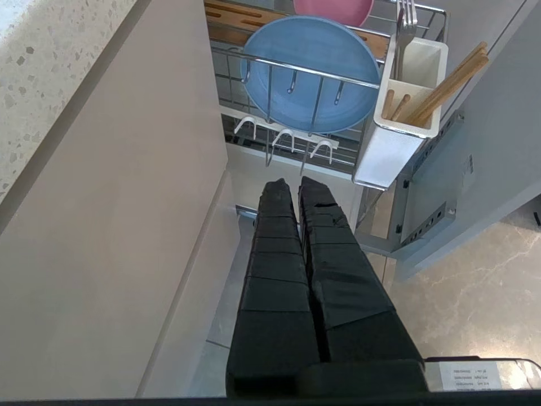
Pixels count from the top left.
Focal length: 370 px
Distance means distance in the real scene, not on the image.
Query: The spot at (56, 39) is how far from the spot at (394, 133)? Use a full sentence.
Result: Measured in 3D, the distance from the spot at (394, 133) to the spot at (56, 39) is 40.9 cm.
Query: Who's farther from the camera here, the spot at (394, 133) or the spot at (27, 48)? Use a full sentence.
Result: Comparing how far the spot at (394, 133) and the spot at (27, 48) are from the camera, the farther is the spot at (394, 133).
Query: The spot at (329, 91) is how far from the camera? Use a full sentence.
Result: The distance from the camera to the spot at (329, 91) is 53.7 cm.
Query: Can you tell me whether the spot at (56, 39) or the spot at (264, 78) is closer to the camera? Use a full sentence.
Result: Between the spot at (264, 78) and the spot at (56, 39), the nearer to the camera turns out to be the spot at (56, 39).
